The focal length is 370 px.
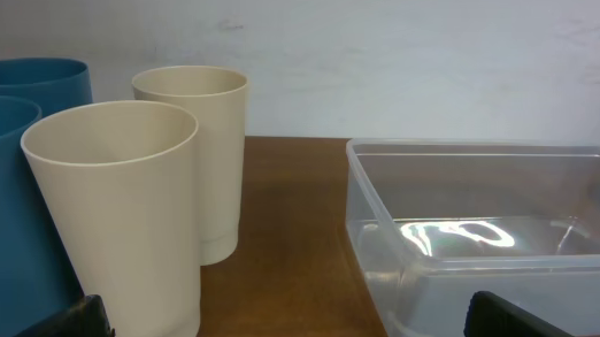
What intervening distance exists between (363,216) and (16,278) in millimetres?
249

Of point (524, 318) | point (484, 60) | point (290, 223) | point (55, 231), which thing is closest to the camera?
point (524, 318)

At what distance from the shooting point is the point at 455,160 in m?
0.406

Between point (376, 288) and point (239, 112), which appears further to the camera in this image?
point (376, 288)

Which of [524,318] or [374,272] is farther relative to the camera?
[374,272]

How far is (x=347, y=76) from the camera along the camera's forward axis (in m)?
0.603

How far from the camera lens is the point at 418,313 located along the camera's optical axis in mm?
258

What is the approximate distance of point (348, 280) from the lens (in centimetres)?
34.5

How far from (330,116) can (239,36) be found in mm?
193

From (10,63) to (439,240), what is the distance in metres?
0.441

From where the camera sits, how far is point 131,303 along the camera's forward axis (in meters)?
0.216

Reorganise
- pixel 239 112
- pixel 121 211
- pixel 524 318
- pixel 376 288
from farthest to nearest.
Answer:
pixel 376 288 > pixel 239 112 > pixel 121 211 > pixel 524 318

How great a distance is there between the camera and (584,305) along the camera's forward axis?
10.69 inches

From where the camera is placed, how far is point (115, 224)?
185 millimetres

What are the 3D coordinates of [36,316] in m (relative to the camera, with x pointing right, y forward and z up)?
(-0.175, 0.238, -0.098)

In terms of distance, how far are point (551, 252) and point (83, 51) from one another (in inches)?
26.07

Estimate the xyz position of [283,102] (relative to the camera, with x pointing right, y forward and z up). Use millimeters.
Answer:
(-28, 612, 106)

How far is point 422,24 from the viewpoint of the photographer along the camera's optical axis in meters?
0.576

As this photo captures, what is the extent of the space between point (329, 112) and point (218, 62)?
193mm

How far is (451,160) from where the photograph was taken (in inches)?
15.97

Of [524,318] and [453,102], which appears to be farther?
[453,102]

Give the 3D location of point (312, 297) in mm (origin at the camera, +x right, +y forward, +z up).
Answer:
(10, 323, -113)

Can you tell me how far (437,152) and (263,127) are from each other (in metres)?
0.313
